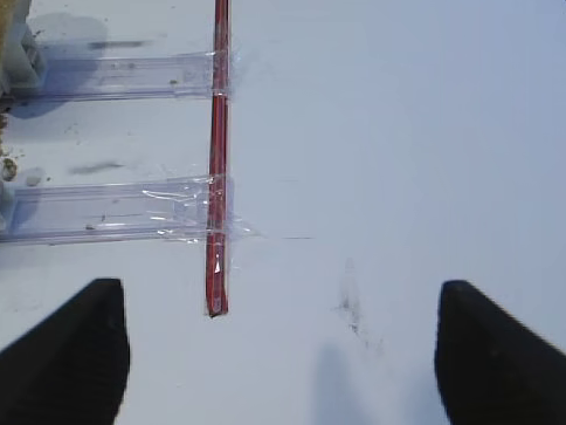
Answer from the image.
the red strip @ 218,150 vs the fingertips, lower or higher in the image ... higher
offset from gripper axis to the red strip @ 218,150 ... left 3.9 centimetres; down 4.9 centimetres
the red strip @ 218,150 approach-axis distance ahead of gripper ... 23.9 centimetres
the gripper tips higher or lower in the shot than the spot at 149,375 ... higher
